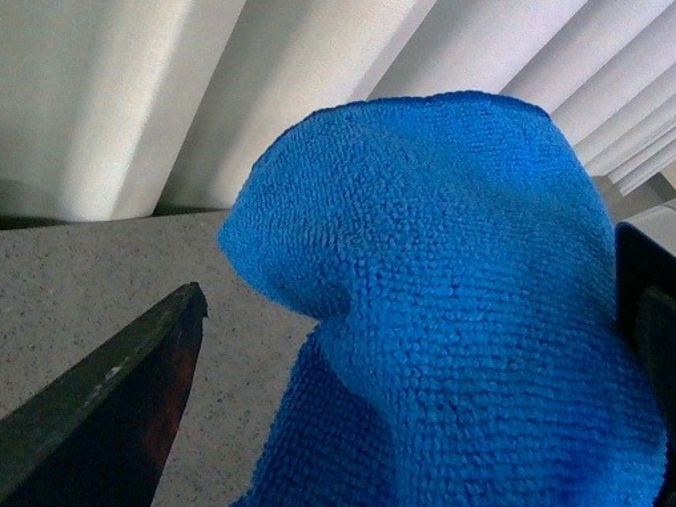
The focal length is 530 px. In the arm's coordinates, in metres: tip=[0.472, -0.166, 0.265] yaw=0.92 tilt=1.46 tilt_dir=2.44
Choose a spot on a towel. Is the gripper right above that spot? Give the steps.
Towel: at (449, 309)
Spot straight below the gripper: (414, 307)
Gap right in the image: about 0.004 m
Gap up in the image: about -0.005 m
Image right, in the arm's axes = (cos(yaw), sin(yaw)) = (cos(0.92), sin(0.92)) = (0.606, 0.796)
Image up, in the arm's axes = (-sin(yaw), cos(yaw)) = (-0.796, 0.606)
Move = gap right * image right + gap up * image up = 0.004 * (0.606, 0.796) + (-0.005) * (-0.796, 0.606) = (0.006, 0.000) m
Target = tip + move = (0.472, -0.166) + (0.006, 0.000) = (0.478, -0.166) m
Distance to move = sqrt(0.006^2 + 0.000^2) = 0.006 m
Lined up (within 0.02 m)? 0.006 < 0.02, so yes
